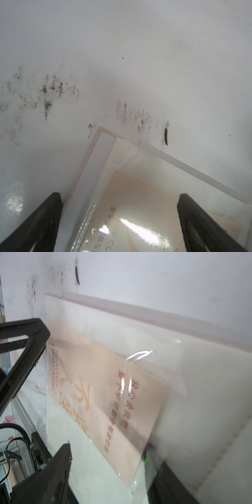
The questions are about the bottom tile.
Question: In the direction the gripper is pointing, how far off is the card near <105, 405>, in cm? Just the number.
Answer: 2.8

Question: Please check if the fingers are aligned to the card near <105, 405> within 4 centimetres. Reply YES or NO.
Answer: YES

